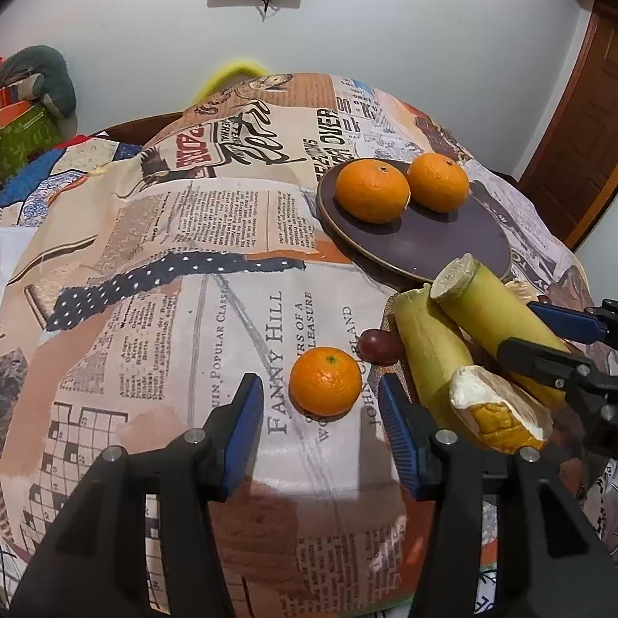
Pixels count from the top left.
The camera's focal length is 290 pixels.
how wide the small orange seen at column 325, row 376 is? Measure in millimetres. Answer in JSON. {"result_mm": 33}
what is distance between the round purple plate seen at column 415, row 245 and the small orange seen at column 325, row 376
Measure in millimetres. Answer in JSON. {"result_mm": 160}
